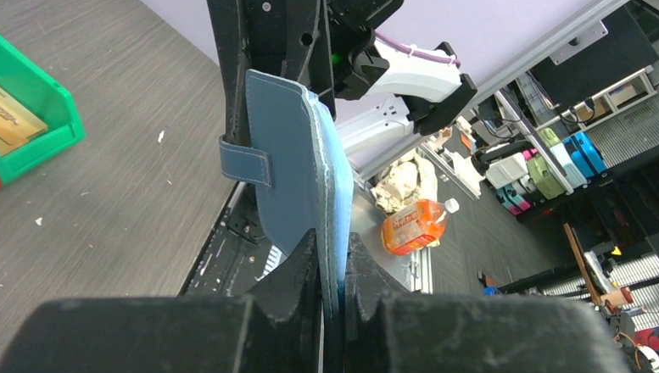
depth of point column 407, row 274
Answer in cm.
~93 cm

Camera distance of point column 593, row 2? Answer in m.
~0.66 m

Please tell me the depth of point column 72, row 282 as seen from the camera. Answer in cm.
~44 cm

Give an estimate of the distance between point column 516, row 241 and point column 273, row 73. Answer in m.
~4.78 m

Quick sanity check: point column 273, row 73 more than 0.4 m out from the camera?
No

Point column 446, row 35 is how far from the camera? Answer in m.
~0.74 m

